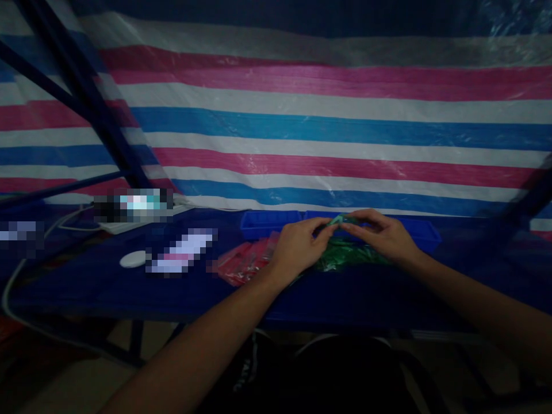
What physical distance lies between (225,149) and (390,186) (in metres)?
0.506

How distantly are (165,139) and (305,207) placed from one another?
1.550ft

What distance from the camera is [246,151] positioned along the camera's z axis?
0.526 metres

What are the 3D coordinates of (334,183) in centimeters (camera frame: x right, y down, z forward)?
(18.2, -9.7, 56.8)

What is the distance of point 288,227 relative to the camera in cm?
30.3

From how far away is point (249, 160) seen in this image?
0.536 m

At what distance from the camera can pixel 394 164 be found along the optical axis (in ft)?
1.703

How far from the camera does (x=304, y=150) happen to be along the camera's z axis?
528 millimetres

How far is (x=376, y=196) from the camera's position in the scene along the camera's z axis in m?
0.573

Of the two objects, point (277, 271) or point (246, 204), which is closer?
point (277, 271)

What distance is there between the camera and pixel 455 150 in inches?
18.02

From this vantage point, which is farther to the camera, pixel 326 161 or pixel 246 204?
pixel 246 204

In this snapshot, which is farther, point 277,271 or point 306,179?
point 306,179

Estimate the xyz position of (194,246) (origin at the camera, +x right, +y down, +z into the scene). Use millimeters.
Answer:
(-190, 124, 463)

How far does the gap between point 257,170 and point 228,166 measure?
9.1 centimetres

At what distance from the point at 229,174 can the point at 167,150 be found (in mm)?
196

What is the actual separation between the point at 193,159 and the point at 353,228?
1.781 ft

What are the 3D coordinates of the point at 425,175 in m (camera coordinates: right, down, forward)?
(0.441, -0.124, 0.511)

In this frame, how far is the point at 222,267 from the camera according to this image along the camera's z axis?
0.346 m

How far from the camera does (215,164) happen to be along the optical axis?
595mm

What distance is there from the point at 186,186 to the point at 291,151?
0.396 meters
